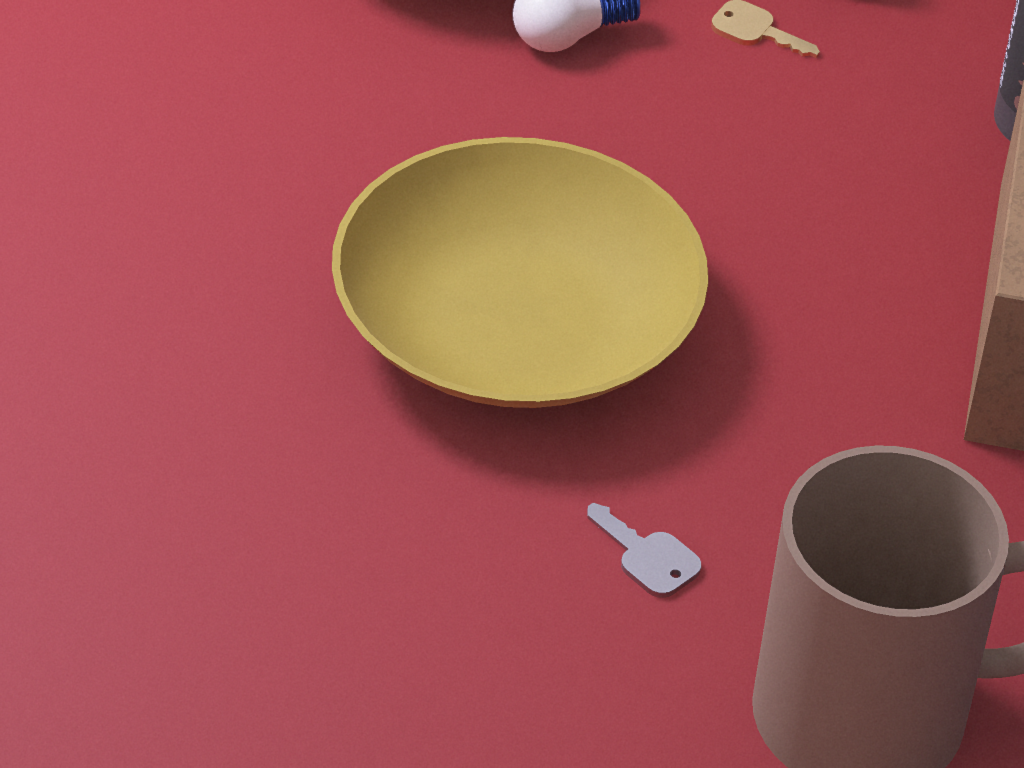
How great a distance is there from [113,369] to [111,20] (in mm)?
197

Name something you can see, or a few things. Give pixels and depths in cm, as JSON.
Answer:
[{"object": "key", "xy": [649, 555], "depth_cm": 117.1}]

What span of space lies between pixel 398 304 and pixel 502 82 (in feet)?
0.464

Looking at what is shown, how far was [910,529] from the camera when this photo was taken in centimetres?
111.1

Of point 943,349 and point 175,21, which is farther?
point 175,21

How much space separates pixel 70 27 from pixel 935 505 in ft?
1.472

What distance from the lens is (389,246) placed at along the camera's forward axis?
4.117 ft

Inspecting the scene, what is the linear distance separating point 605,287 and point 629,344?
0.034 metres

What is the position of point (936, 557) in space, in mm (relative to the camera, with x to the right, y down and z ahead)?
(142, 58, 1113)

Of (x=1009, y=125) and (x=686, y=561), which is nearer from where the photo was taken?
(x=686, y=561)

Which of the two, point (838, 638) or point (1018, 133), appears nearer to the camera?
point (838, 638)

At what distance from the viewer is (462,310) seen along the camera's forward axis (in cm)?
124.8

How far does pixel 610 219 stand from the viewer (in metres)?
1.270

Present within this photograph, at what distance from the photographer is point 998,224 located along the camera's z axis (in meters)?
1.264

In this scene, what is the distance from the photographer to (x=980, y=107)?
134.8cm

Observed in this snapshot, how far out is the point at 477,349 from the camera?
1234 mm

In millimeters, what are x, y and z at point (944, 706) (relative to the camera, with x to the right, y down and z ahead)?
(140, 105, 1082)

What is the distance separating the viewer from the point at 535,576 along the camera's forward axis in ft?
3.822
